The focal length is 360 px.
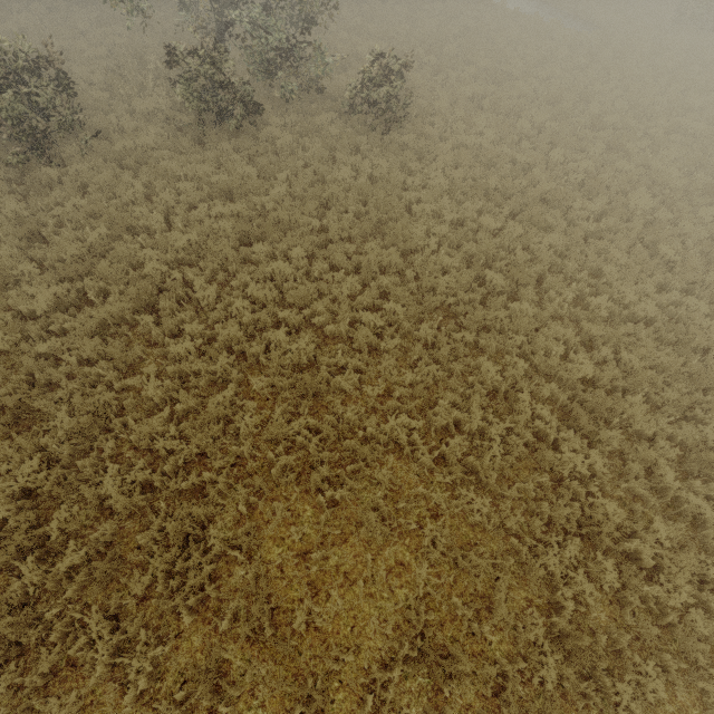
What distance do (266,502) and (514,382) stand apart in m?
5.67

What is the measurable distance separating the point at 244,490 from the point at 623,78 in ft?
83.1

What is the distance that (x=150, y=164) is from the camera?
11.6m

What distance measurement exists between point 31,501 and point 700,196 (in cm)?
2044

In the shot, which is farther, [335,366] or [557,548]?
[335,366]

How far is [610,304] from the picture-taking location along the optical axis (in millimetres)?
9016

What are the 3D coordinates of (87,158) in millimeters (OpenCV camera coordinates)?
(-8732, -6418, 11570)

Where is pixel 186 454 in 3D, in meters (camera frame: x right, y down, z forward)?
(-3.19, 1.83, 6.68)

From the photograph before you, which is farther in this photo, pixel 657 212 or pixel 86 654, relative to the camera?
pixel 657 212

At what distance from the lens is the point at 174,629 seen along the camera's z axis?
5.41 metres

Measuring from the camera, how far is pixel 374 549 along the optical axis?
6.16 meters

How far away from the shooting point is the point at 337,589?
225 inches

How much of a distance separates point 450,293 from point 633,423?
485 cm

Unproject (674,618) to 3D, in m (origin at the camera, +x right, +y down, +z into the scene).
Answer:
(5.02, 4.14, 5.65)

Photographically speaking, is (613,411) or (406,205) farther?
(406,205)

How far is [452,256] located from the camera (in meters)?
10.3

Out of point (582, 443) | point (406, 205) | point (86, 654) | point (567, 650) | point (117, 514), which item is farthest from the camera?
point (406, 205)

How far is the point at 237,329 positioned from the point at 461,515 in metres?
5.97

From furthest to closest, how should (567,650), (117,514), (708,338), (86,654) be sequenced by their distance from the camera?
(708,338) > (117,514) > (567,650) > (86,654)

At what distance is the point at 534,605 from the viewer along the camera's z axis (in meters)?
5.85

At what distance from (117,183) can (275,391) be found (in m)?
8.65

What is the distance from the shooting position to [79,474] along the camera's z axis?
6.26 m

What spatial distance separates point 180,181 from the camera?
1105 cm
